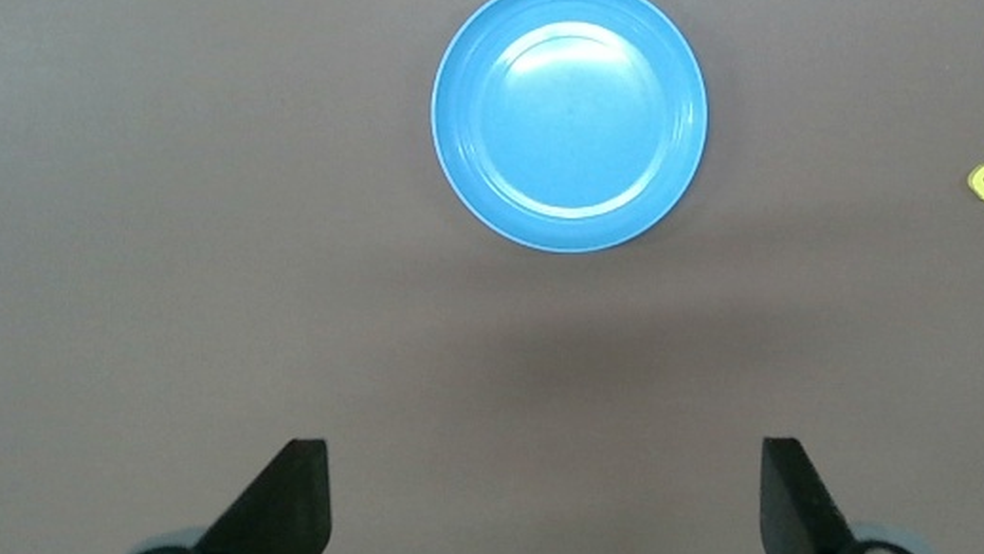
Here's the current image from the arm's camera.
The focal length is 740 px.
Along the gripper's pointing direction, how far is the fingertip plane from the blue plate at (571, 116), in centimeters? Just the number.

38.6

